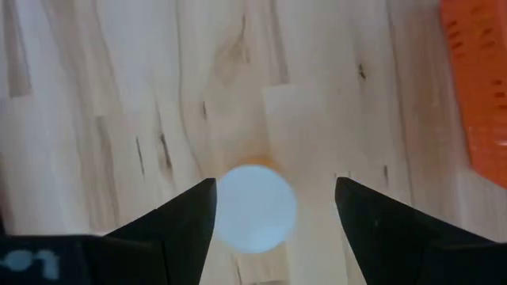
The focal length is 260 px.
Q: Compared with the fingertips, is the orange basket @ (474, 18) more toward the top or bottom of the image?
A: top
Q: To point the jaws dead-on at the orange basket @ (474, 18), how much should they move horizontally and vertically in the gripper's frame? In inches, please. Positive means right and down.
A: 4.5, -2.9
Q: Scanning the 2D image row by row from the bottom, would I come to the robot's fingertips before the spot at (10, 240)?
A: no
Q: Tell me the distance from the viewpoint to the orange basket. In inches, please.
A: 5.7
